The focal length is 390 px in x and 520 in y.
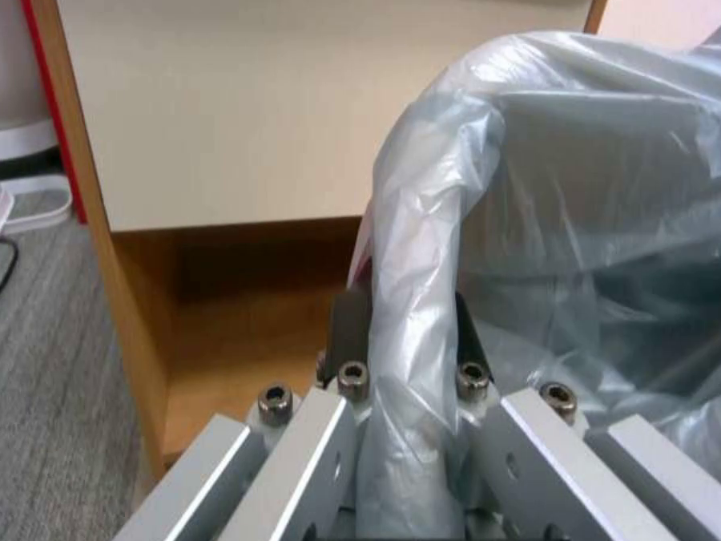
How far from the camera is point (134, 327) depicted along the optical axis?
1.096 feet

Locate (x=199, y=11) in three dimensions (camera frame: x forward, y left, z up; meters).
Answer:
(0.232, 0.096, 0.115)

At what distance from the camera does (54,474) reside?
44.8 centimetres

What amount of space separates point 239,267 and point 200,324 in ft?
0.347

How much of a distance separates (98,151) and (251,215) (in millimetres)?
105

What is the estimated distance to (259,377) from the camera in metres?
0.480

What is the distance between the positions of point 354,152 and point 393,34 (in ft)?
0.225

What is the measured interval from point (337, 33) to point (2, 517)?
0.510 metres

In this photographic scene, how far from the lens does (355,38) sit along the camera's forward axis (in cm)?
26.3

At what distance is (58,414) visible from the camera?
49.6 cm

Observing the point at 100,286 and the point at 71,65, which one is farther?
the point at 100,286

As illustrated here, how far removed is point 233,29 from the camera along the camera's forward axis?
0.241 metres

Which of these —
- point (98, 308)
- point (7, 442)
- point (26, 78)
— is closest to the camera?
point (7, 442)

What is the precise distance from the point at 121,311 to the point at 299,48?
21.2 cm

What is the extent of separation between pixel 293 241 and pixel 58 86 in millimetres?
442

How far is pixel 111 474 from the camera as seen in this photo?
1.498ft

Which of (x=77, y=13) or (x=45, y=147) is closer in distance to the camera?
(x=77, y=13)

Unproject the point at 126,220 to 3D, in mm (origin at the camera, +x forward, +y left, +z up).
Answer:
(282, 170, 27)

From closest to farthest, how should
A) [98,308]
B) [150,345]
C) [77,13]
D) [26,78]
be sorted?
1. [77,13]
2. [150,345]
3. [98,308]
4. [26,78]

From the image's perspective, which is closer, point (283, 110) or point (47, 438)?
point (283, 110)

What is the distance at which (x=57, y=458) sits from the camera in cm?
46.1

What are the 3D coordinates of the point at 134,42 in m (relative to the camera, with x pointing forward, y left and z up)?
(0.231, 0.134, 0.102)

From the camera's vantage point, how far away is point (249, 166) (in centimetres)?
28.5
